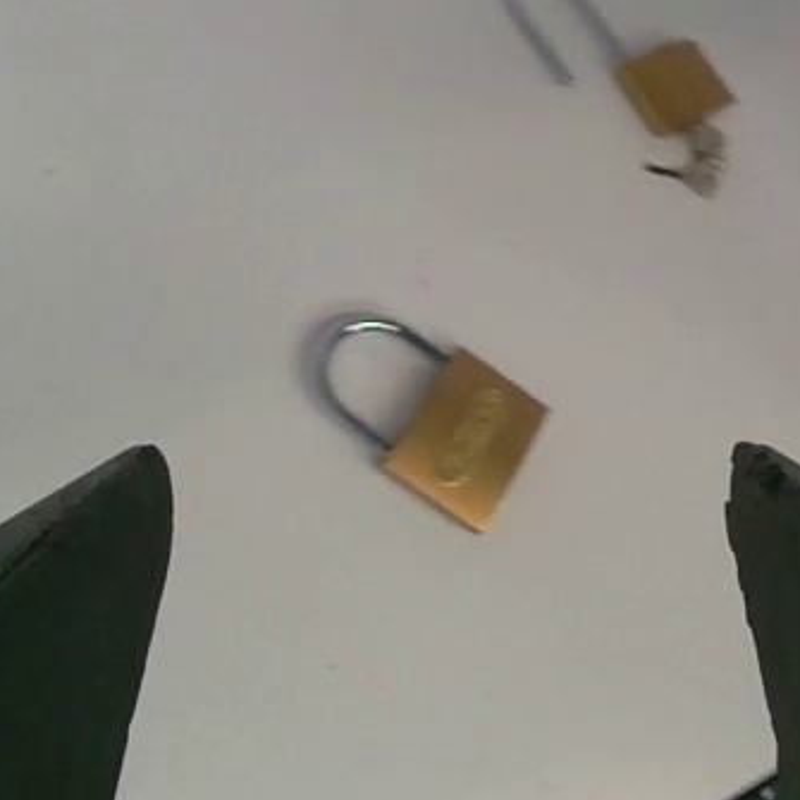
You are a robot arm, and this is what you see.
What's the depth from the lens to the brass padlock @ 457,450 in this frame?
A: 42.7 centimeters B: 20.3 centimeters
A
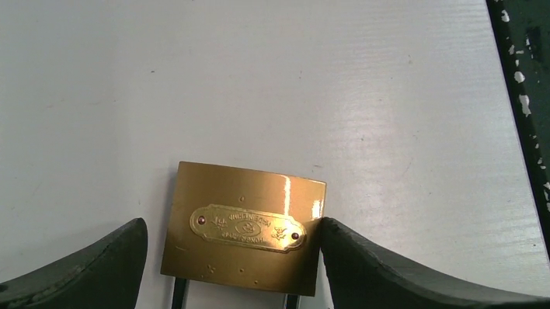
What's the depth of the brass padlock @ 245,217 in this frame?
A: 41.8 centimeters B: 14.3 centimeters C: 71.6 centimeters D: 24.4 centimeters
B
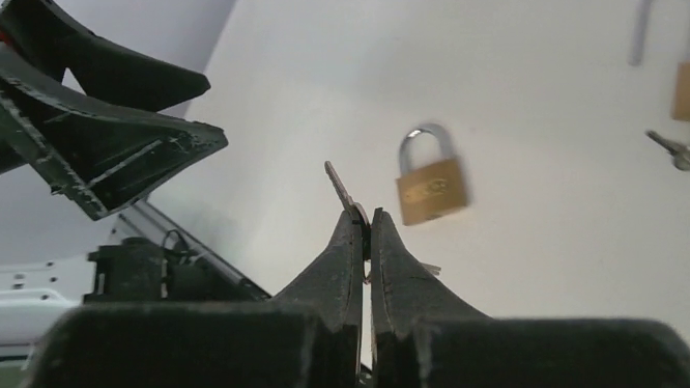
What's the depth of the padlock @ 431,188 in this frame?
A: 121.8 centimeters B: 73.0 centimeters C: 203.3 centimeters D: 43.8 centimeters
D
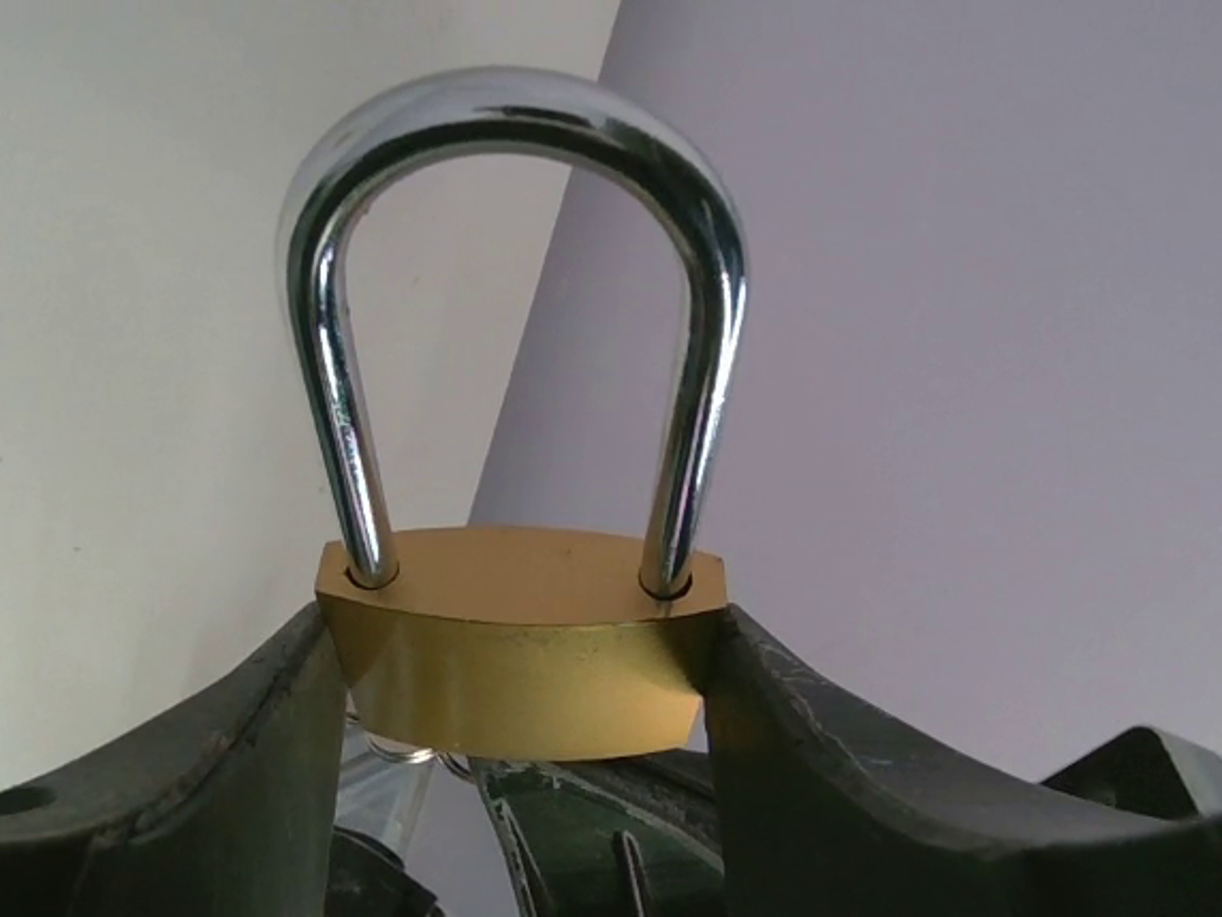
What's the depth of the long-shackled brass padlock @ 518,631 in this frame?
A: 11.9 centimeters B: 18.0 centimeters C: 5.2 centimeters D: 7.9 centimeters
A
